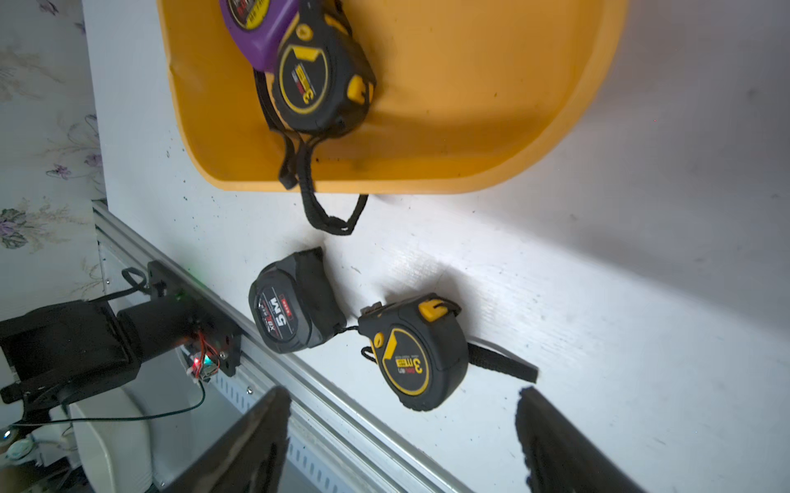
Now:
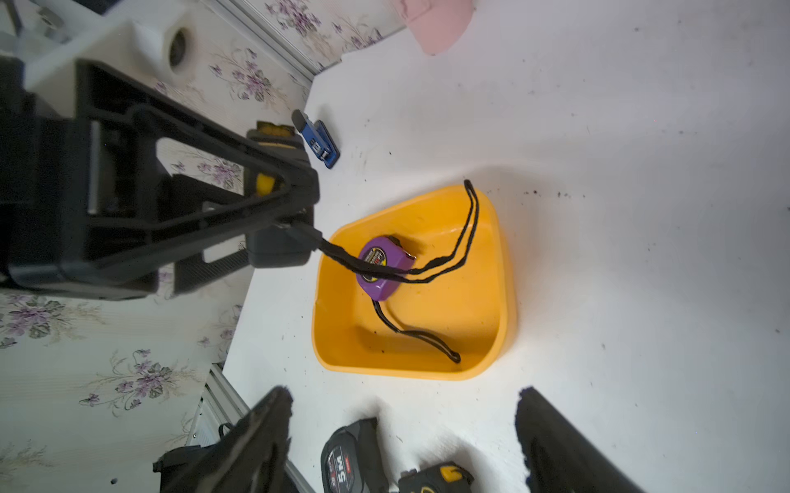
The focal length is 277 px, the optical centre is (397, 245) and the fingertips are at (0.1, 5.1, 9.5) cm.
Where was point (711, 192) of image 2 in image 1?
out of view
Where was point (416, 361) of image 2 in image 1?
[373, 168]
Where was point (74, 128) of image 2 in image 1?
out of view
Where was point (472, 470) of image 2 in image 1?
[459, 300]
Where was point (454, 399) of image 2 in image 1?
[435, 214]
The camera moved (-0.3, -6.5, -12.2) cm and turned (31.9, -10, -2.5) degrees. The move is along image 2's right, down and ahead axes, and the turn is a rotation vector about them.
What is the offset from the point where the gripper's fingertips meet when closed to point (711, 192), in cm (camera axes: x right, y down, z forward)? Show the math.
Same point in image 1: out of view, so can't triangulate
Depth ≈ 20.4 cm
Right of the camera ≈ 23.2 cm
Down from the camera ≈ -3.6 cm
Offset = (right, down, depth) − fingertips = (23.2, -3.6, 20.4) − (0.1, 5.1, 9.5) = (23.1, -8.7, 10.9) cm
Between the fingers? no
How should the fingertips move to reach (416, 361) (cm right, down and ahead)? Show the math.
Same point in image 1: (373, 168)
Lens distortion: small, but non-square pixels can throw off triangulation
Depth ≈ 30.8 cm
Right of the camera ≈ 2.1 cm
Down from the camera ≈ 12.0 cm
Offset = (right, down, depth) − fingertips = (2.1, 12.0, 30.8) − (0.1, 5.1, 9.5) = (2.0, 6.9, 21.3) cm
Between the fingers? no
